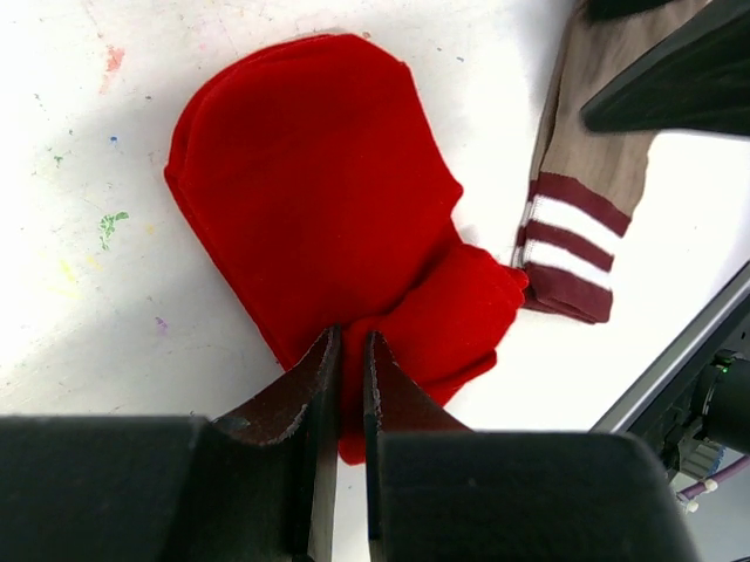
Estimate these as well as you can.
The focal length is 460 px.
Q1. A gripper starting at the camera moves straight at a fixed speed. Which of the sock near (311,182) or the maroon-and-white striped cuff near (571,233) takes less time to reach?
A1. the sock

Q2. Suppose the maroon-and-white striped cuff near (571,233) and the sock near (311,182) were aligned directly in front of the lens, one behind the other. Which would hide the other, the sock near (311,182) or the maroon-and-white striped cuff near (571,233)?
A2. the sock

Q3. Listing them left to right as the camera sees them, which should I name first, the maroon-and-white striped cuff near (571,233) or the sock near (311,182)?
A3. the sock

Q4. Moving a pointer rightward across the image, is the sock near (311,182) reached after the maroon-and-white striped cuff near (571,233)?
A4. no

